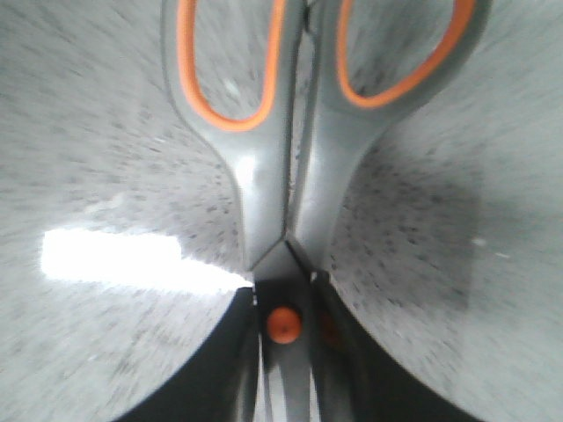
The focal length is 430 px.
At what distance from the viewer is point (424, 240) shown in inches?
7.94

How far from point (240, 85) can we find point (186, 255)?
81 mm

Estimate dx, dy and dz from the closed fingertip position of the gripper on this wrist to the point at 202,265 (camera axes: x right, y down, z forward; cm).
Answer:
(-3.8, -0.2, 8.5)

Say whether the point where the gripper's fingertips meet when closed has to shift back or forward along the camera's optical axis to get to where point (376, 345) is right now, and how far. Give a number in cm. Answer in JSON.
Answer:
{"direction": "back", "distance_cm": 3.3}

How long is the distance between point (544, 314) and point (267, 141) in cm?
18.0

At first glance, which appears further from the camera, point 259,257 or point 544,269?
point 544,269

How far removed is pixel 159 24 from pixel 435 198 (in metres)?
0.146

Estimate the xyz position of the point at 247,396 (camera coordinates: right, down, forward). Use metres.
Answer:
(-0.006, 0.039, 0.086)

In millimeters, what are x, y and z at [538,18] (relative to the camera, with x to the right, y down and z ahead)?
(115, -81, 193)

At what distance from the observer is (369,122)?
98 mm

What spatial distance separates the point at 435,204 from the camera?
200 millimetres

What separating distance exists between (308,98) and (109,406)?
0.183 meters

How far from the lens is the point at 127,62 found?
0.193 metres

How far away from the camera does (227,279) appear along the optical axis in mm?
202

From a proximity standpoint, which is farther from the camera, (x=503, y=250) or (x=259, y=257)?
(x=503, y=250)

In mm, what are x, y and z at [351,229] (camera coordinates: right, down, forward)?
(34, 13, 201)

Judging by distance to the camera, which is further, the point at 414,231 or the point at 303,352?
the point at 414,231

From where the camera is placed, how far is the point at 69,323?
0.203 meters

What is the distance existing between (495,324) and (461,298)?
0.021 meters

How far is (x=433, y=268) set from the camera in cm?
20.3

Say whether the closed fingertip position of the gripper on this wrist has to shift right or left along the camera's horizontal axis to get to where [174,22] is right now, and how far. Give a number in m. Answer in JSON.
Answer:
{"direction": "left", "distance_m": 0.025}

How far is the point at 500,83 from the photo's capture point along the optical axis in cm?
19.6

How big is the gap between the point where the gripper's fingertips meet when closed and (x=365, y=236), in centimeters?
9.4

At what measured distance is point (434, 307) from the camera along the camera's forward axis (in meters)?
0.204

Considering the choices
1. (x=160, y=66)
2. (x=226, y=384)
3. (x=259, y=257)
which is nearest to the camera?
(x=226, y=384)

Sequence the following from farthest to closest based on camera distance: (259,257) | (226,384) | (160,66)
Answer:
(160,66) > (259,257) > (226,384)

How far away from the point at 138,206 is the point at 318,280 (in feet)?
0.385
